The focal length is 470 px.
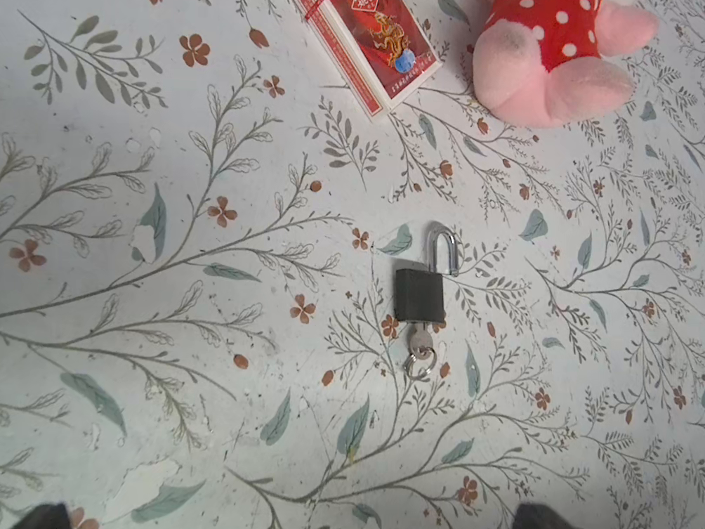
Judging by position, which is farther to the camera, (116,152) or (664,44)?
(664,44)

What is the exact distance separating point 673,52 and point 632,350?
1.090ft

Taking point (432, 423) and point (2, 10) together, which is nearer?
point (2, 10)

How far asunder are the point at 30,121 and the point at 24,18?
0.04 meters

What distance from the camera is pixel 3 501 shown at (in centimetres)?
16.0

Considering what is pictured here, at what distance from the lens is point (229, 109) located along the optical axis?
0.779 ft

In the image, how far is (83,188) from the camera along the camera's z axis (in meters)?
0.19

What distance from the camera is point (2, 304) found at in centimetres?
16.9

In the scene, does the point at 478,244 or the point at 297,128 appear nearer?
the point at 297,128

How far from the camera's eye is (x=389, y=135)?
11.77 inches

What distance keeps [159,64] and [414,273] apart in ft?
0.56

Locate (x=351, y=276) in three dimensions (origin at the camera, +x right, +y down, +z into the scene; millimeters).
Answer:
(-3, 6, 266)

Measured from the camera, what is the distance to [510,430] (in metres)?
0.32

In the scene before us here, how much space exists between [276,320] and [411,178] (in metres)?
0.13

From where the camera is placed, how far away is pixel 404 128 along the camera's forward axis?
0.31 meters

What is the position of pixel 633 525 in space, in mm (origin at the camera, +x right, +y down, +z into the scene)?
(202, 179, 377)

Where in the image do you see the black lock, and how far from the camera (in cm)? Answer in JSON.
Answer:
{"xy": [420, 295], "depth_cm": 27.8}

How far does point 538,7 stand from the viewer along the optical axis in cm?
31.1
